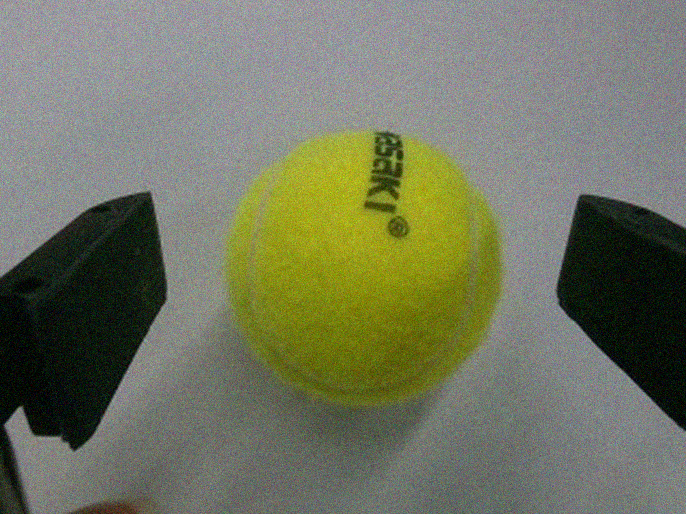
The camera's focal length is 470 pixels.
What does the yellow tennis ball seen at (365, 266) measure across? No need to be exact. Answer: 6 cm
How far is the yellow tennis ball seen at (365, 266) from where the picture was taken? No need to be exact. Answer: 9 cm
